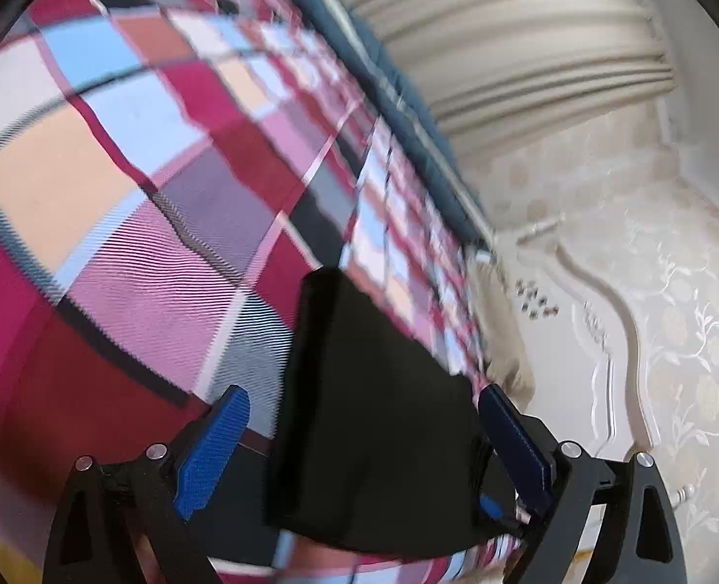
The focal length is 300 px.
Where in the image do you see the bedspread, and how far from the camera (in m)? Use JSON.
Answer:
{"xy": [118, 198], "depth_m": 0.084}

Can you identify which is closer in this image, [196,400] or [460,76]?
[196,400]

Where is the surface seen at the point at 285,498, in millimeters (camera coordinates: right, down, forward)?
(-32, 87, 103)

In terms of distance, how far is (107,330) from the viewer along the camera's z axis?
0.239ft

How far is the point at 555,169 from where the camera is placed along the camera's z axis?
1456mm

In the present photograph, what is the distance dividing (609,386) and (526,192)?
51.11 inches

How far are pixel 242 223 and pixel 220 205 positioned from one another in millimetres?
16

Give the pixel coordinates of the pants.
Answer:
(373,418)

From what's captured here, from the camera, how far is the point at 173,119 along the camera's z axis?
0.115m

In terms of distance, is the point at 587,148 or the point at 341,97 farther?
the point at 587,148

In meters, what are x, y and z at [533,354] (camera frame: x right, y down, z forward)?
(0.697, 0.244, 1.033)

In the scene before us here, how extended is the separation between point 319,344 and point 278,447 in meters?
0.055

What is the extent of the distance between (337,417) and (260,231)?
0.355ft

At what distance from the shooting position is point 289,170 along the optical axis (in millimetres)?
205

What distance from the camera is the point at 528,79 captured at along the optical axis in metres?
1.151

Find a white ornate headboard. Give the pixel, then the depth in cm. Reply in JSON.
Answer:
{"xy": [582, 345], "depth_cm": 91.7}

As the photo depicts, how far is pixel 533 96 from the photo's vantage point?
1.213m

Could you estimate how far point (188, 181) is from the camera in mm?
119

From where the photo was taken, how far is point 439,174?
2.828 ft

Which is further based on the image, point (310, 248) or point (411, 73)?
point (411, 73)
